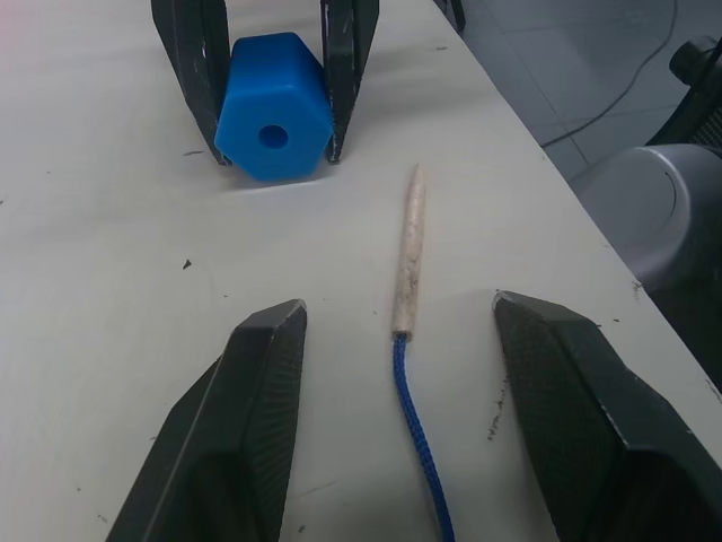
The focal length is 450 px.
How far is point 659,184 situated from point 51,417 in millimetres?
310

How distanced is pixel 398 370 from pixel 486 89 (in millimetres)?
106

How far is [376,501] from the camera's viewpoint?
83 millimetres

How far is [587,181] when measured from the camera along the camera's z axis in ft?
0.995

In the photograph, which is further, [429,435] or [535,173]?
[535,173]

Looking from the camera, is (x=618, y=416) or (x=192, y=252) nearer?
(x=618, y=416)

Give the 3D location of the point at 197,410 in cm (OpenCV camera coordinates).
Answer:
(-2.4, 2.0, 6.4)

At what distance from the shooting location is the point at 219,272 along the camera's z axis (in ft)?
0.369

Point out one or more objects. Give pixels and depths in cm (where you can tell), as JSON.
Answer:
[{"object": "blue block", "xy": [273, 104], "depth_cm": 10.9}, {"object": "lace", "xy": [420, 439]}]

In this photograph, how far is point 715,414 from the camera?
8.8 centimetres

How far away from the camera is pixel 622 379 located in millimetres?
63

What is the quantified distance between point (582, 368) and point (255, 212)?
0.298 feet

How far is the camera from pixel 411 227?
11.5cm

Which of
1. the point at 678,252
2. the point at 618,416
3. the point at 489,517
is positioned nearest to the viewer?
the point at 618,416

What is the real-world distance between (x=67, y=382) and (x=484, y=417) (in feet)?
0.301

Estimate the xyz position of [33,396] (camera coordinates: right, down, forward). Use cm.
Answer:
(-7.3, 2.8, 9.7)

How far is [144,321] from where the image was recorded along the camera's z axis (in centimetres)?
10.6

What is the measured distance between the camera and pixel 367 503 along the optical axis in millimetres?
83
